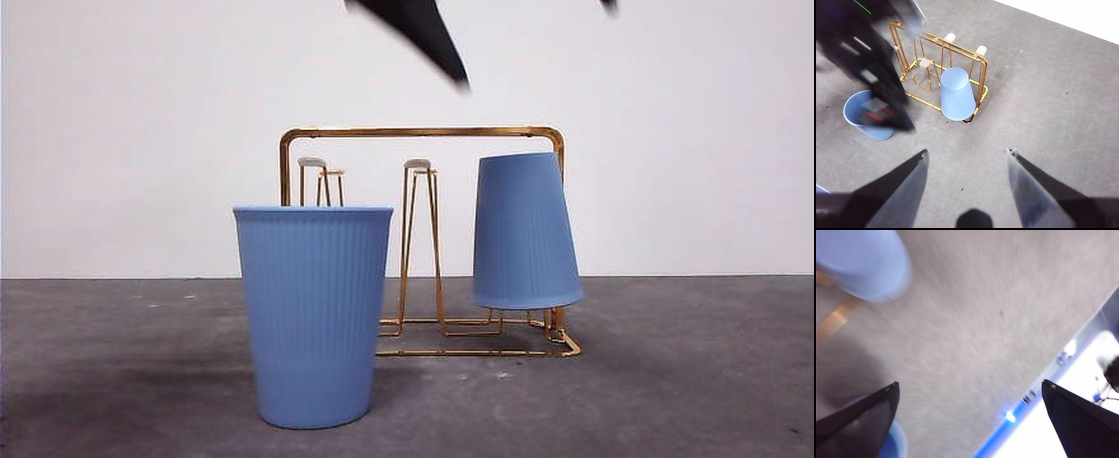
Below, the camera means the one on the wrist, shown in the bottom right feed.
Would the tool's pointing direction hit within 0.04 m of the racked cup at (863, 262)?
no

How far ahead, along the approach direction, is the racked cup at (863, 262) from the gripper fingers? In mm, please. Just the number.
39

